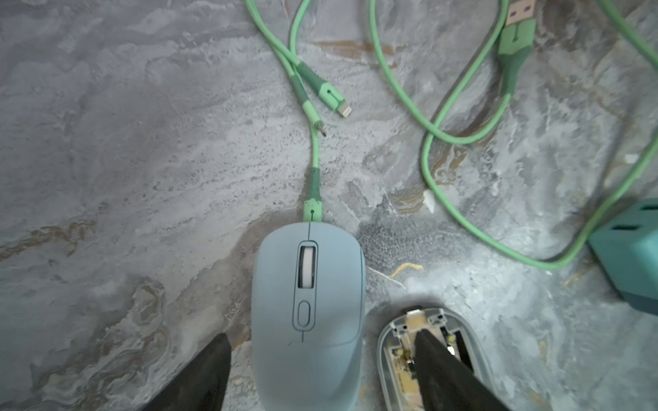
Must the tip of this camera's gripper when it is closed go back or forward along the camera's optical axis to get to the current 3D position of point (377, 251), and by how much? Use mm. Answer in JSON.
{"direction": "forward", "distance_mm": 40}

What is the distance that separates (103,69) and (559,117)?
0.274 meters

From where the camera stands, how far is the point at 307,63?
0.138m

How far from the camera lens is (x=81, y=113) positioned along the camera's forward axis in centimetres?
14.2

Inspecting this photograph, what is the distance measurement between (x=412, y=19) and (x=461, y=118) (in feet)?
0.204

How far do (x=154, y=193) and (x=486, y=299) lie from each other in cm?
20.5

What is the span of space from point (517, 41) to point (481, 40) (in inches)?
0.72

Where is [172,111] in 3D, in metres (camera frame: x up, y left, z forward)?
(0.056, 0.091, 0.140)

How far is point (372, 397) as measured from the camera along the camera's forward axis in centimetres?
13.5

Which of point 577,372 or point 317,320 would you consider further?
point 577,372

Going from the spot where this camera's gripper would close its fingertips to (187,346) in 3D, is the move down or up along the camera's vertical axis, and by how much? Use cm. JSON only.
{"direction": "down", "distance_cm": 2.6}

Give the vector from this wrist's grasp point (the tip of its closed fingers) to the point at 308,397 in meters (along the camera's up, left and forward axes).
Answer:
(-0.025, 0.007, 0.004)

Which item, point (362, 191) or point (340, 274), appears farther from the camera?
point (362, 191)

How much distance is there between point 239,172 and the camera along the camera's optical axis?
0.139 meters

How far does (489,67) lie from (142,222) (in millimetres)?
224

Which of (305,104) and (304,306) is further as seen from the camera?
(305,104)

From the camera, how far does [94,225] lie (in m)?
0.141

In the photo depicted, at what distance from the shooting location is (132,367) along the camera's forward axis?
0.457 feet

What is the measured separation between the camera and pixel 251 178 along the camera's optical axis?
0.138m

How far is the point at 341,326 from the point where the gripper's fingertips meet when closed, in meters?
0.010

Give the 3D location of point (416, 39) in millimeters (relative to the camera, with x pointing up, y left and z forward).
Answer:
(94, -55, 136)

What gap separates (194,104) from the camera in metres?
0.140

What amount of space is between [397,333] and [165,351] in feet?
0.451

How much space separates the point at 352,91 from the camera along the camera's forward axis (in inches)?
5.40

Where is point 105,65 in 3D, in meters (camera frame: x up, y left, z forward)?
(0.084, 0.134, 0.142)
